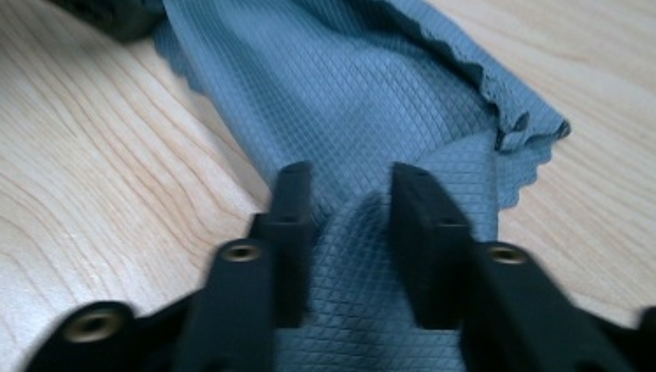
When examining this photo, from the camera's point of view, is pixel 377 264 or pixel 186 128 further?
pixel 186 128

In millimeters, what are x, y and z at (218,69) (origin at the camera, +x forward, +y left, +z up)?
(138, 40, 43)

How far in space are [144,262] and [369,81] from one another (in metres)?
0.10

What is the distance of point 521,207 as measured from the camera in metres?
0.14

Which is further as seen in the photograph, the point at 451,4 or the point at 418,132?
the point at 451,4

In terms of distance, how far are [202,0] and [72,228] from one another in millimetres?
107

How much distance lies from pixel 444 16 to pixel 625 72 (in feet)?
0.29

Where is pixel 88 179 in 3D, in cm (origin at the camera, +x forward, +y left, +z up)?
(13.1, 8.4, 0.2)

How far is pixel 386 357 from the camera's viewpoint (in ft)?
0.31

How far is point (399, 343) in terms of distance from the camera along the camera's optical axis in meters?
0.10

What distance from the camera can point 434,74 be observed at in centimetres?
14.6

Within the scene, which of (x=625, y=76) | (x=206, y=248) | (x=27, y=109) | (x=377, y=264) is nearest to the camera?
(x=377, y=264)

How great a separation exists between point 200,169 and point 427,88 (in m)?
0.09

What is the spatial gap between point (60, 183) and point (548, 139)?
6.97 inches

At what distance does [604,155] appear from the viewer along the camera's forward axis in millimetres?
151

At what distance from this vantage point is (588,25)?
188mm

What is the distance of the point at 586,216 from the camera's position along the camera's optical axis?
0.14 metres

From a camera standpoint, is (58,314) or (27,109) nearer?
(58,314)

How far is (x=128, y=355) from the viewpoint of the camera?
53 mm

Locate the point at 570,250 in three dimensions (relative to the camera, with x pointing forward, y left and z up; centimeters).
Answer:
(13.1, -8.3, -2.2)

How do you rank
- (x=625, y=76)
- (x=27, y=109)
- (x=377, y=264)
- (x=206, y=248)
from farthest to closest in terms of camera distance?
(x=625, y=76) > (x=27, y=109) > (x=206, y=248) > (x=377, y=264)

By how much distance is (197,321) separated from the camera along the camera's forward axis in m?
0.05

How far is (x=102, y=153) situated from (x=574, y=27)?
0.22 meters
